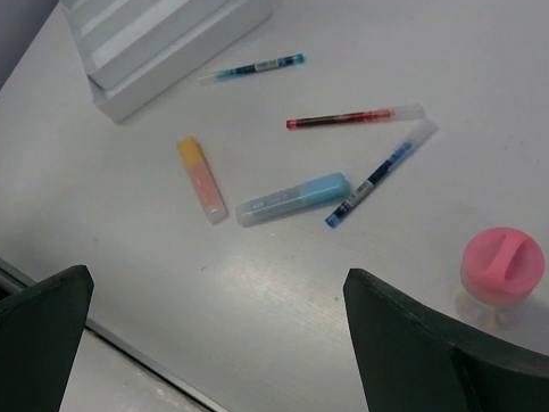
So is the silver strip at (186, 389) left of the fingers, or right of them?
(A) right
(B) left
B

How far to go forward till I'm level with the silver strip at (186, 389)?
(A) 3.3 cm
(B) 7.1 cm
B

